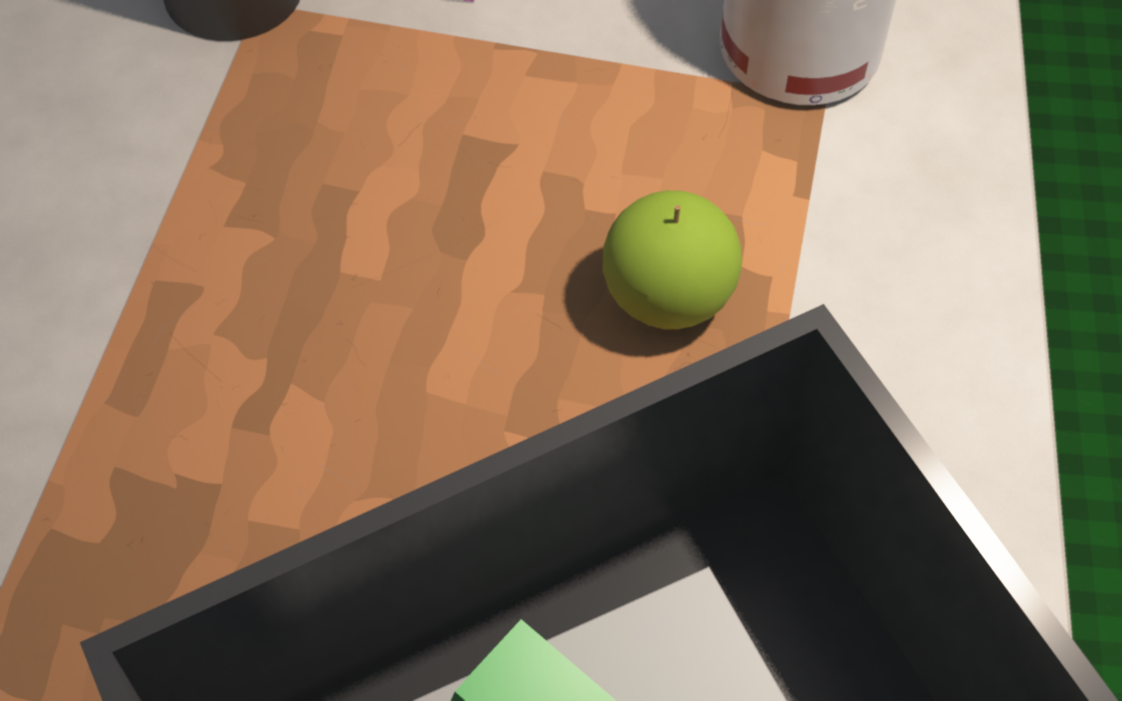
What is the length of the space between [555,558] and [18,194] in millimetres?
342

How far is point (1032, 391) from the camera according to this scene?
0.74 metres

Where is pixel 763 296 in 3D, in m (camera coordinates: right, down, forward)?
(0.097, -0.026, 0.769)

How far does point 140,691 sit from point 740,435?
255 millimetres

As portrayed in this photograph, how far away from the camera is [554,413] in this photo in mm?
734

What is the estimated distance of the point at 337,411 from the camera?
734 millimetres

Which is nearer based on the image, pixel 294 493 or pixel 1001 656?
pixel 1001 656

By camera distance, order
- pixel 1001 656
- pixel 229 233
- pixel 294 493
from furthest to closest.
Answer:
pixel 229 233 > pixel 294 493 > pixel 1001 656

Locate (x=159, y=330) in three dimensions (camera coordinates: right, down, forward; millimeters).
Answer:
(-189, -9, 757)

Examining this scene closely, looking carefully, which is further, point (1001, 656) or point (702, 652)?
point (702, 652)

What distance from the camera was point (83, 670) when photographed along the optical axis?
0.67 meters

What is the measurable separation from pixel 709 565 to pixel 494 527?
120 millimetres

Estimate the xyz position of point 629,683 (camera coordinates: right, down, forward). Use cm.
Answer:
(2.7, 13.1, 63.1)

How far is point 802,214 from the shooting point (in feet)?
2.61

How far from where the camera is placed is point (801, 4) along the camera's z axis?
76.8cm

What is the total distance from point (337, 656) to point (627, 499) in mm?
132

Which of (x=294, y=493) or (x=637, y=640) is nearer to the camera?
(x=637, y=640)

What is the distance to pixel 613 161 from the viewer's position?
2.667 feet

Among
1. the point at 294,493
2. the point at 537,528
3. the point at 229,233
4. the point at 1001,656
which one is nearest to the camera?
the point at 1001,656

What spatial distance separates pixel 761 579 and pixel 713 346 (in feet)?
0.40

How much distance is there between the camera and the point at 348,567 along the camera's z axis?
22.85 inches

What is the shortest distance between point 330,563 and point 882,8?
15.81 inches

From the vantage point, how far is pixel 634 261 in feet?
2.36
